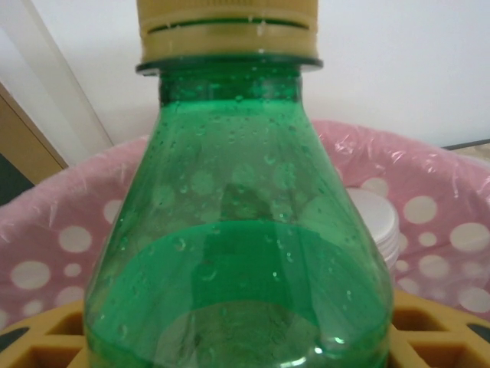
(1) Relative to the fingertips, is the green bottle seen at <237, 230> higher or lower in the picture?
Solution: Higher.
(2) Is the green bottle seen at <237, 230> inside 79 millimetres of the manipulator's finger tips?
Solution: Yes.
